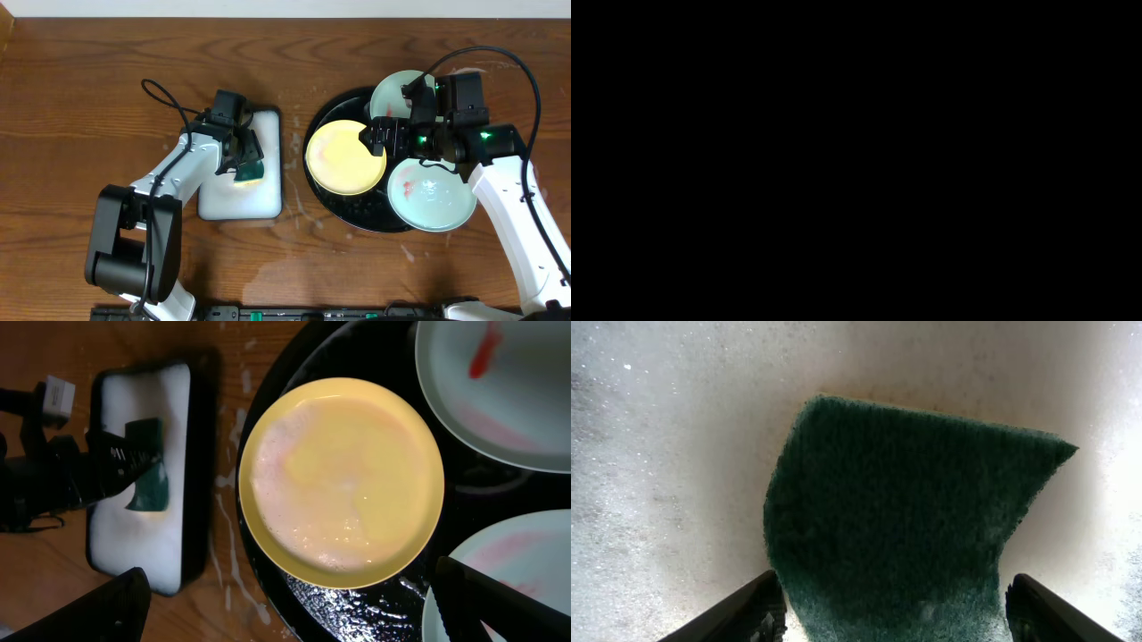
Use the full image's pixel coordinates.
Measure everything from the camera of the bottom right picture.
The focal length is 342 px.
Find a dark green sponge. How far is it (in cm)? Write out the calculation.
Pixel: (904, 523)
Edges: (764, 517), (998, 558)
Span in pixels = √((998 - 764)² + (558 - 517)²) = 238 px
Real span ≈ 6.0 cm
Depth = focal length · real span / span in pixels = 342 · 6.0 / 238 = 8.6 cm
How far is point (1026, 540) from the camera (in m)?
0.097
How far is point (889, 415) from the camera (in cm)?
7.7
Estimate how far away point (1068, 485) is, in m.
0.095
